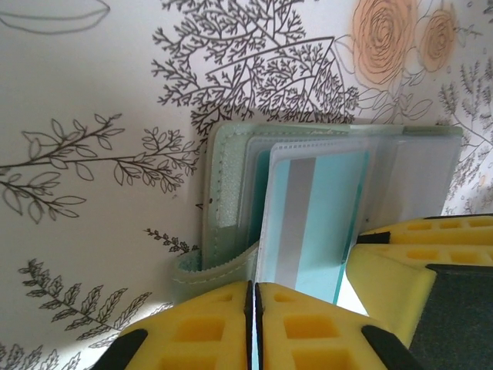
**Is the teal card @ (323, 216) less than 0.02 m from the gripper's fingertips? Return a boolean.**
False

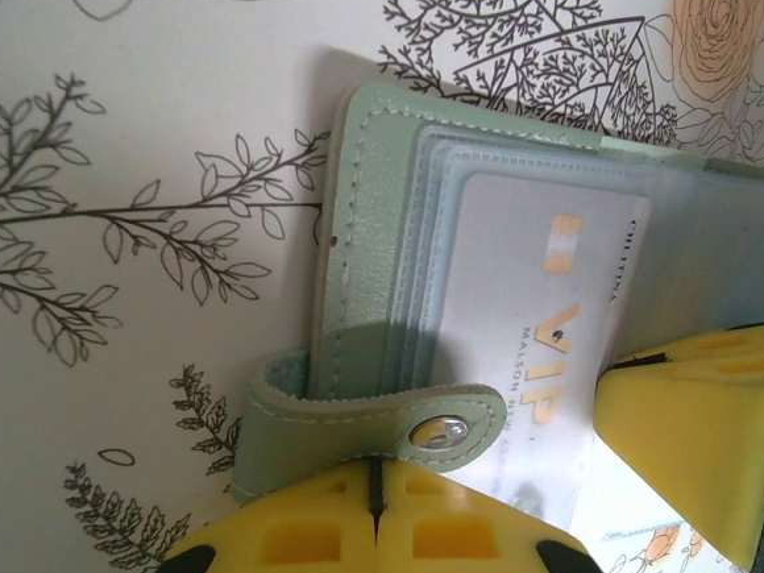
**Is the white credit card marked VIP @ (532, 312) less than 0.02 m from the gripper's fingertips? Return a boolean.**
False

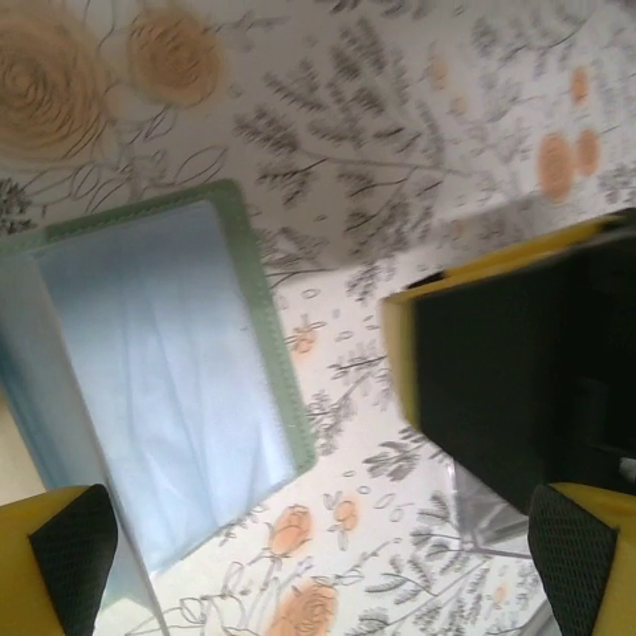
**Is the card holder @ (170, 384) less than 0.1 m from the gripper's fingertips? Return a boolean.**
True

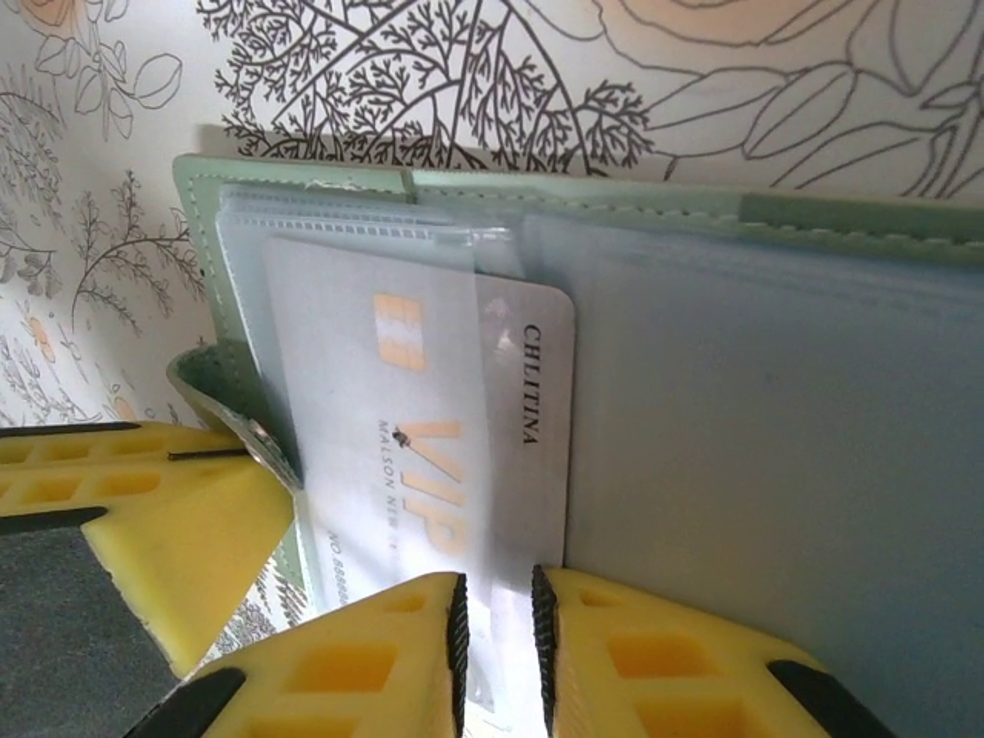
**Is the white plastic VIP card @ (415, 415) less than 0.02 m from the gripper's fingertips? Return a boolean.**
False

